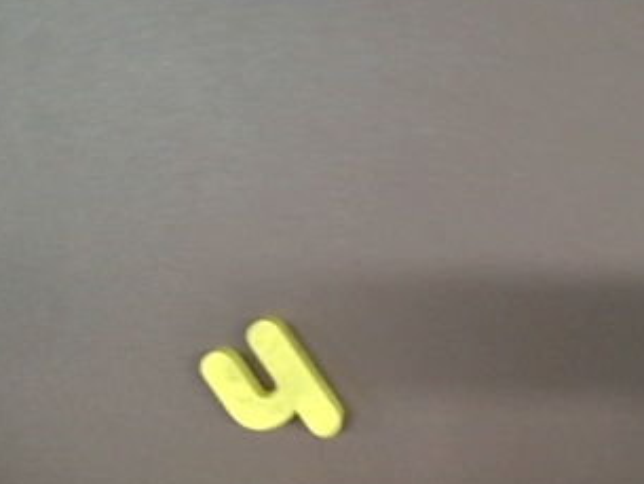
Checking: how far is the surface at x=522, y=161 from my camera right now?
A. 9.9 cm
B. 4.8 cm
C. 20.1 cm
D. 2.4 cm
C
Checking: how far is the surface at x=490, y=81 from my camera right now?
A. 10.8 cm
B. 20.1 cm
B
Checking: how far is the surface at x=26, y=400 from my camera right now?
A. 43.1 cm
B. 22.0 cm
B
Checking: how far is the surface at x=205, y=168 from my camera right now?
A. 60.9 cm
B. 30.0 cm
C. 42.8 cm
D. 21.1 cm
D
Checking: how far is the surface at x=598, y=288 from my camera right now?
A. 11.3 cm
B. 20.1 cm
B
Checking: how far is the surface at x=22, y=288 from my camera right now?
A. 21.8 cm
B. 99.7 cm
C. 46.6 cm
A
